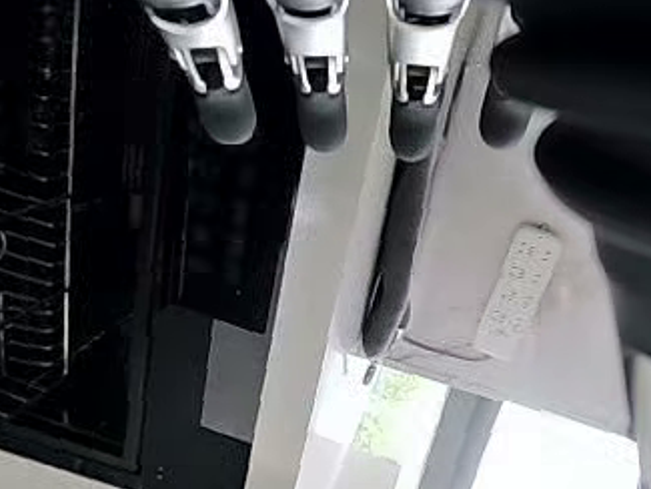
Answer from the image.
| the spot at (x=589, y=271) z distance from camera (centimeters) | 87.7 |
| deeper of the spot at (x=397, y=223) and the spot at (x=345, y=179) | spot at (x=397, y=223) |
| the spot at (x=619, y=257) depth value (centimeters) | 9.5 |
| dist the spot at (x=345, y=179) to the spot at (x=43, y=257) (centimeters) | 27.3 |
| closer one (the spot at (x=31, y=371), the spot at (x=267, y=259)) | spot at (x=267, y=259) |
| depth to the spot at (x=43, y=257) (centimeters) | 51.2 |
